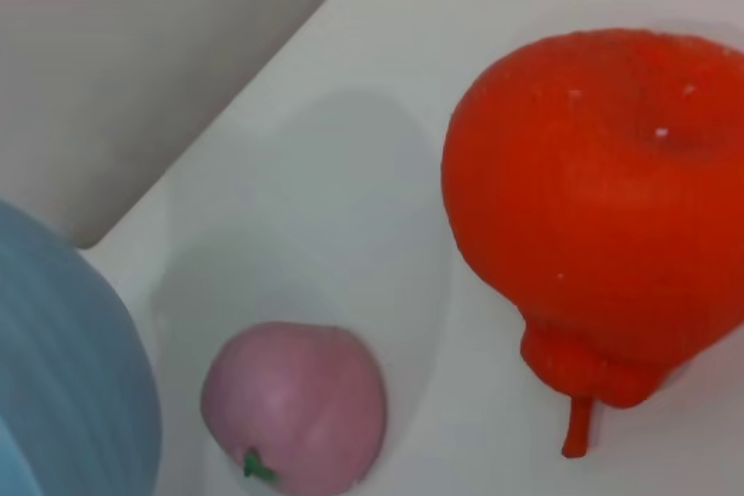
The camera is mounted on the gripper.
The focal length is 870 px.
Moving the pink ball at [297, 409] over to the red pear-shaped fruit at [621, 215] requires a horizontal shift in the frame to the right.
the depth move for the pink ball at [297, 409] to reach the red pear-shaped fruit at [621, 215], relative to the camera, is closer
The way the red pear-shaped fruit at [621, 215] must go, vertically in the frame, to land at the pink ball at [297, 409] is down.
